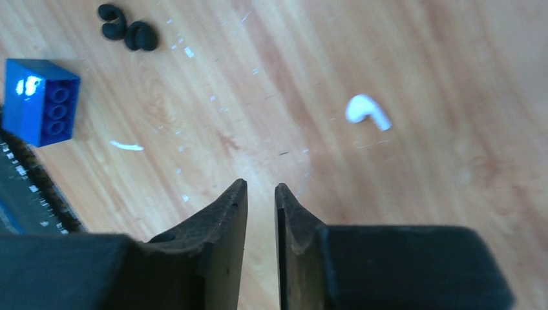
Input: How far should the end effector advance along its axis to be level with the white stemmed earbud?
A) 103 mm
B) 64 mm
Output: B
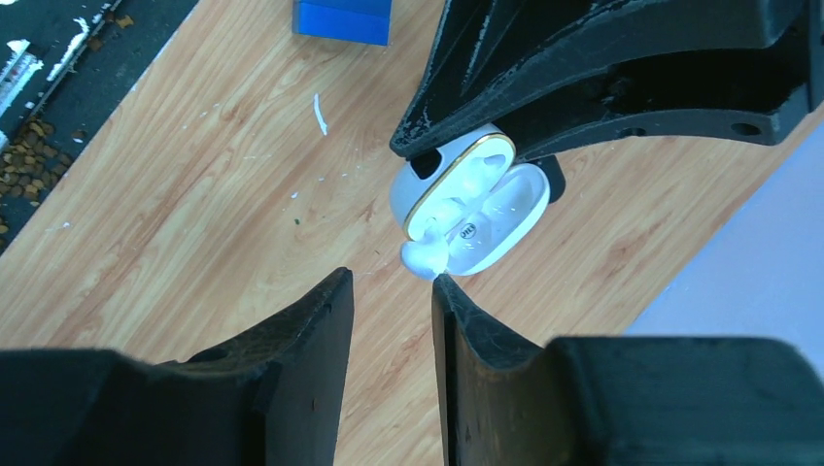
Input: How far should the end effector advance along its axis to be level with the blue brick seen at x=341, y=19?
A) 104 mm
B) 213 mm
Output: B
